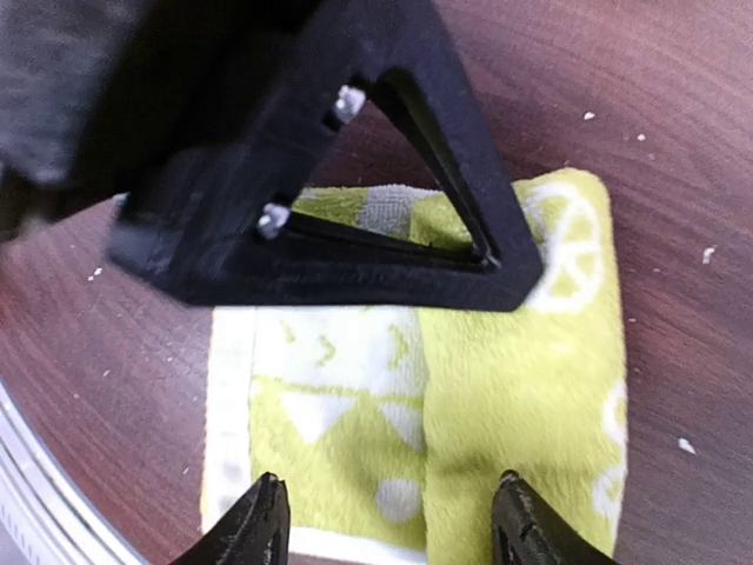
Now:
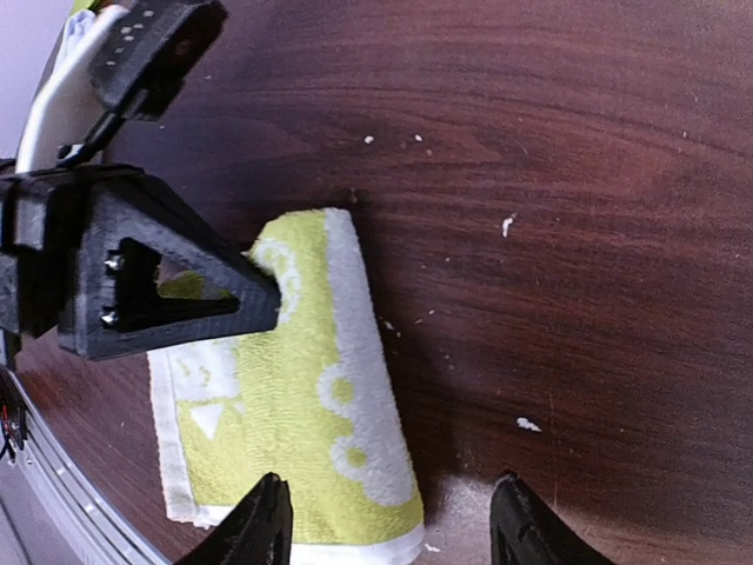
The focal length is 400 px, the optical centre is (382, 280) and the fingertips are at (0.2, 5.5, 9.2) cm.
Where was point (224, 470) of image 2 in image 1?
[316, 483]
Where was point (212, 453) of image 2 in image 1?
[303, 459]
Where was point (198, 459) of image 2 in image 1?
[274, 462]
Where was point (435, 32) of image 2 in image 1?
[658, 41]
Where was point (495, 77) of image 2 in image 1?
[709, 111]
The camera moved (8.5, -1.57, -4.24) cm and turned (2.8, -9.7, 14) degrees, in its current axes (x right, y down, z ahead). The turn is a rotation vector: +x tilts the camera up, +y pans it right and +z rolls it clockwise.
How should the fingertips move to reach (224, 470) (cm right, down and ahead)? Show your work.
Match in image 1: (316, 483)
Lens distortion: too large to triangulate
Depth: about 15.3 cm
Right of the camera: about -7.0 cm
Down from the camera: about 8.4 cm
Offset = (right, down, depth) - fingertips = (-7.0, 8.4, 15.3) - (0.2, 5.5, 9.2) = (-7.2, 2.9, 6.1) cm
Between the fingers? no
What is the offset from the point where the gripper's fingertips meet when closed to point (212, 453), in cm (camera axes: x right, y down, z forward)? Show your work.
Match in image 1: (303, 459)
Lens distortion: too large to triangulate
Depth: about 15.6 cm
Right of the camera: about -7.6 cm
Down from the camera: about 7.7 cm
Offset = (right, down, depth) - fingertips = (-7.6, 7.7, 15.6) - (0.2, 5.5, 9.2) = (-7.8, 2.2, 6.4) cm
Between the fingers? no
